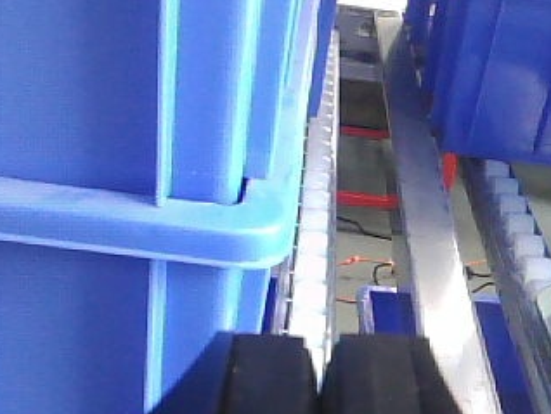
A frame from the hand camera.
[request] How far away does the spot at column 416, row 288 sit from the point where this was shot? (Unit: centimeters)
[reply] ~59.8 cm
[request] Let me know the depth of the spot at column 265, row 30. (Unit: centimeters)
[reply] ~28.8 cm
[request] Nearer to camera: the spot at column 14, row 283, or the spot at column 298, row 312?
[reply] The spot at column 14, row 283
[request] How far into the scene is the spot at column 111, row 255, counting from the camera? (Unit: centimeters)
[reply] ~28.7 cm
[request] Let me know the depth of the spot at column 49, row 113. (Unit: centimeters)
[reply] ~27.1 cm
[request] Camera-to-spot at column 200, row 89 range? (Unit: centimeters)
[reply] ~27.1 cm
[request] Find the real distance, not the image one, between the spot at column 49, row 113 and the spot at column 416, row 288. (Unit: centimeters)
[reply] ~37.8 cm
